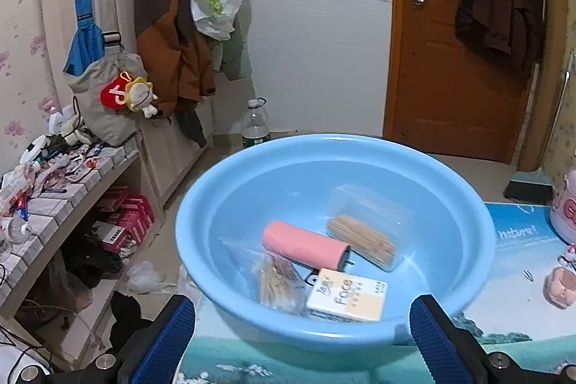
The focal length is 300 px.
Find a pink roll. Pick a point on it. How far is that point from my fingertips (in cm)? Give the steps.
Where the fingertips would meet: pixel (301, 293), depth: about 13.1 cm
Pink roll: pixel (303, 247), depth: about 28.8 cm
Forward = object depth - fingertip depth = 28.8 - 13.1 = 15.7 cm
Right of the fingertips: about 0.1 cm
Down from the fingertips: about -0.4 cm
Total distance = sqrt(forward^2 + right^2 + down^2) = sqrt(15.7^2 + 0.1^2 + (-0.4)^2) = 15.7 cm
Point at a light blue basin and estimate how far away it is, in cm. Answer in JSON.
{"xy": [455, 202], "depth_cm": 25.0}
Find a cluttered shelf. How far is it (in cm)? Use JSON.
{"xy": [58, 197], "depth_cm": 64.6}
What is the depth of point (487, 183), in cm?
143.0
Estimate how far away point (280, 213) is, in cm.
32.8
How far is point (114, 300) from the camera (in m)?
0.83
